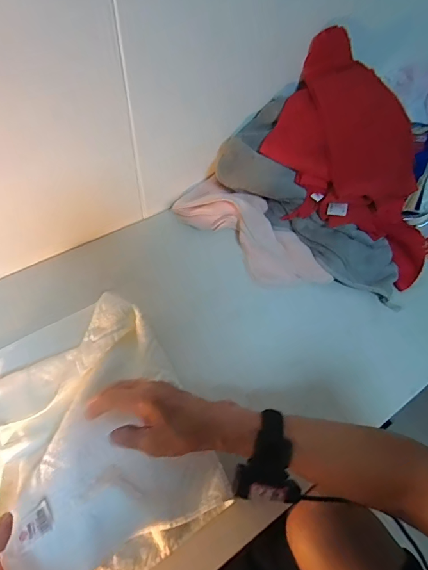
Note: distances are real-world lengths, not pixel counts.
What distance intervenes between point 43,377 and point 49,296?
16.9 cm

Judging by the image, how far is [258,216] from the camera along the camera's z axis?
66.0 cm

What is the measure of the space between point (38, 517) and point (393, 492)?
349 millimetres

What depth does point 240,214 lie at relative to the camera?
25.99 inches

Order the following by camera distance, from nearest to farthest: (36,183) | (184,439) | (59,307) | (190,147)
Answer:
(184,439) < (36,183) < (59,307) < (190,147)

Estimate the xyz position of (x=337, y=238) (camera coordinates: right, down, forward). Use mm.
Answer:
(204, -77, 617)

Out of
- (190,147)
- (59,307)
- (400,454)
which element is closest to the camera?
(400,454)

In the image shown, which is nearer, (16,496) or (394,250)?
(16,496)

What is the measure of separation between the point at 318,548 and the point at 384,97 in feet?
2.09

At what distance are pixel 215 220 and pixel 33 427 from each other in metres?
0.42

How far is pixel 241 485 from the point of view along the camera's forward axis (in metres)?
0.42

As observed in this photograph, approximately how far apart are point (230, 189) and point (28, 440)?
1.560ft

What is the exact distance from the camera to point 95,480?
435mm

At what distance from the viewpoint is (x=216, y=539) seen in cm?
48.4

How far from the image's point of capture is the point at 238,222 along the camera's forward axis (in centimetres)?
66.8

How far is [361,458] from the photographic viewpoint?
1.186ft

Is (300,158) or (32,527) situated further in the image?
(300,158)

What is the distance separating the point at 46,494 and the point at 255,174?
20.69 inches

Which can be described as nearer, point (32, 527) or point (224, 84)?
point (32, 527)

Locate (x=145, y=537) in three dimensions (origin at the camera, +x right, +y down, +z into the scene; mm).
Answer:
(-75, 276, 431)

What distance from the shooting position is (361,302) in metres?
0.61

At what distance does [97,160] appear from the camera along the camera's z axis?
55.6cm

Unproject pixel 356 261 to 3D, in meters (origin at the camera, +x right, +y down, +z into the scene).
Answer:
(0.237, -0.040, 0.624)
